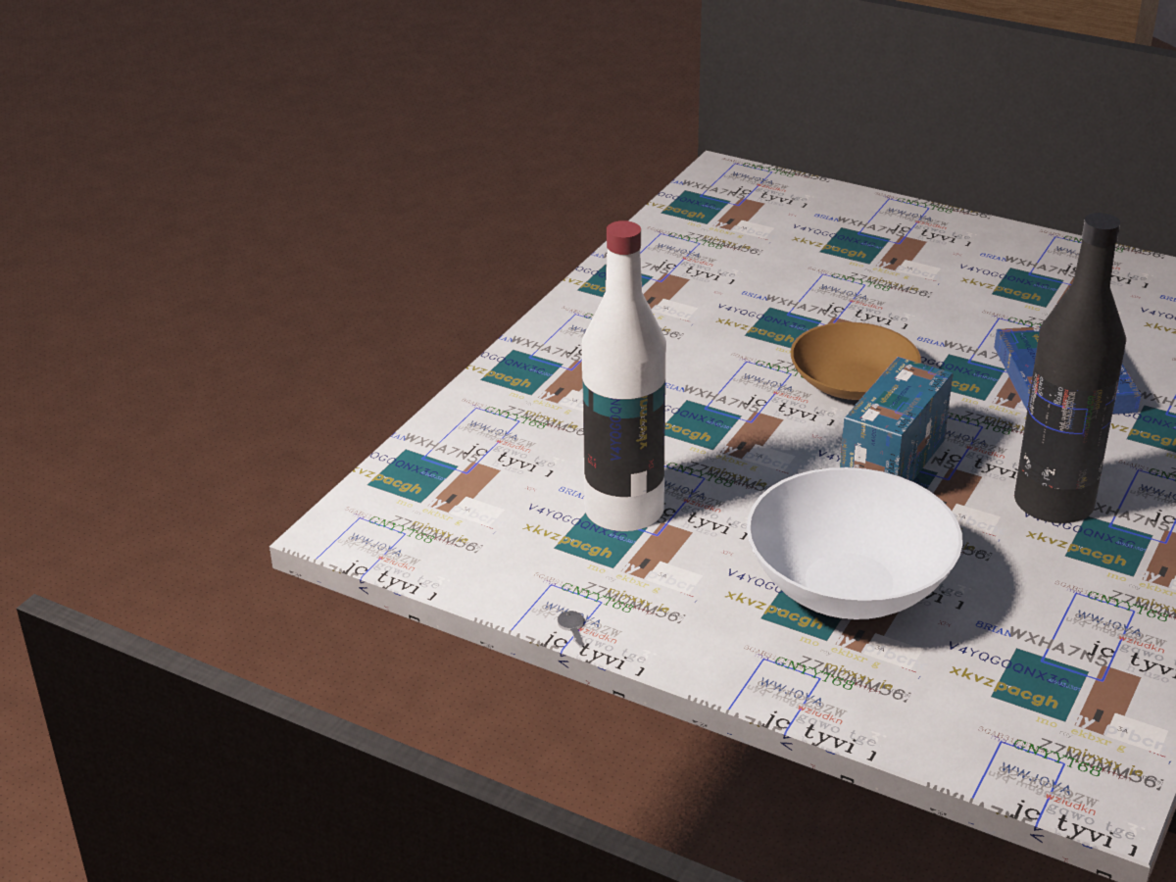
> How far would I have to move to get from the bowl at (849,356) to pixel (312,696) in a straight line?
1.24 metres
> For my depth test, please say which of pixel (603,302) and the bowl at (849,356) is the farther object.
the bowl at (849,356)
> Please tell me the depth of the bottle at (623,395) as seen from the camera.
1.59 metres
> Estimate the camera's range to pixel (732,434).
1.81 metres
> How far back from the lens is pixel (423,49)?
4.88 metres
